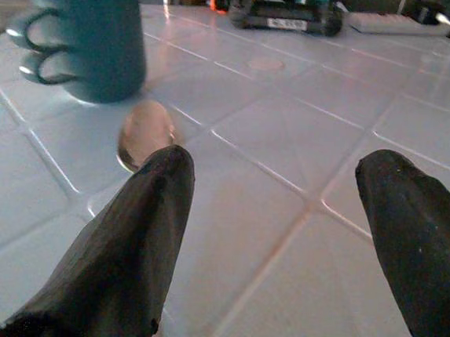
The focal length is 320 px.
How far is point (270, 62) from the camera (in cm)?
38.6
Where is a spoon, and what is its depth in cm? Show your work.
Position in the image: (147, 131)
Endpoints: (117, 151), (168, 114)
Apparent size = sqrt((168 - 117)^2 + (151 - 114)^2) = 63 px
Physical size ≈ 4.5 cm
Distance = focal length * physical size / apparent size = 320 * 4.5 / 63 = 22.9 cm
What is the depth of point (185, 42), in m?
0.437
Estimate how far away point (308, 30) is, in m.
0.493
